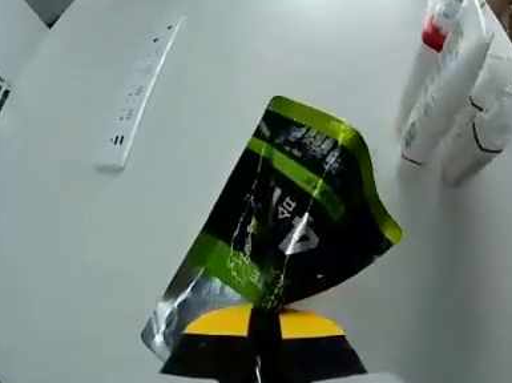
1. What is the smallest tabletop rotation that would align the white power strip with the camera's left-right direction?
~80 deg
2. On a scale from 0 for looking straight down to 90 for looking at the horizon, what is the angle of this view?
~23 deg
